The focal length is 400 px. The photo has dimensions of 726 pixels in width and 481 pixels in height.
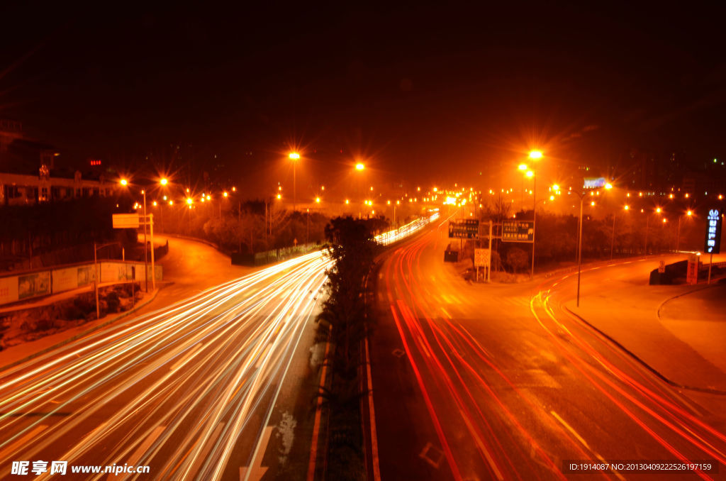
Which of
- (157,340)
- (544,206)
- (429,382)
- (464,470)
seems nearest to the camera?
(464,470)

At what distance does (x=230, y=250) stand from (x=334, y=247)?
3158 centimetres

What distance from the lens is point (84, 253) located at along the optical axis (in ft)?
98.4

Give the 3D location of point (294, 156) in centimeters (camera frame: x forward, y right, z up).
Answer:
(2917, -496, 609)

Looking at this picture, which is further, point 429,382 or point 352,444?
point 429,382

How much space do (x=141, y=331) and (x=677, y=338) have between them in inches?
820

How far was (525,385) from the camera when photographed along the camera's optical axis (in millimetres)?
11219

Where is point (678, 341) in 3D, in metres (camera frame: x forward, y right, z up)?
(15.23, 11.96, -3.83)

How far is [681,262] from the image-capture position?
110 feet

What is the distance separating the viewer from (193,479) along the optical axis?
6.69 meters

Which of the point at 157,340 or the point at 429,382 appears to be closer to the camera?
the point at 429,382

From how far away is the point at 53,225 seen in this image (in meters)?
31.9

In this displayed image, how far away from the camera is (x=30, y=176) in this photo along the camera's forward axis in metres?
36.1

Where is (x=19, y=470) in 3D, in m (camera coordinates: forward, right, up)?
(7.08, -6.05, -4.04)

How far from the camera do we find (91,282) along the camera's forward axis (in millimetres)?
23438

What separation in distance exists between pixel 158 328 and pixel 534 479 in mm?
14389

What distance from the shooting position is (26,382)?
10930mm

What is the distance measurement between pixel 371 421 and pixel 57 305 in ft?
55.9

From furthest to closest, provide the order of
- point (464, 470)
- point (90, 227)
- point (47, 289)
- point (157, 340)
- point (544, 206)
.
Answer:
point (544, 206)
point (90, 227)
point (47, 289)
point (157, 340)
point (464, 470)

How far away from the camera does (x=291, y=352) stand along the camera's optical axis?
1316 cm

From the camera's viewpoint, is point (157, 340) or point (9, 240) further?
point (9, 240)

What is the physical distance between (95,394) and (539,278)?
29.7 metres

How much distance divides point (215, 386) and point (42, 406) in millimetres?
3817
